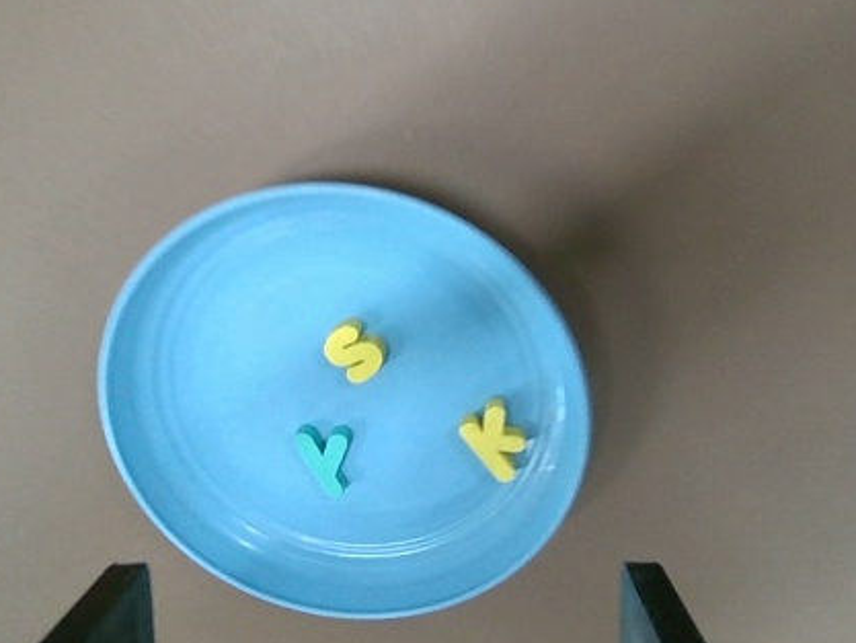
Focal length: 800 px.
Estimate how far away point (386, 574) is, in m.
0.35
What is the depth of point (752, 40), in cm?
28.3
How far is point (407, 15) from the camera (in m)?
0.29
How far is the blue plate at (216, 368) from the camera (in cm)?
32.0
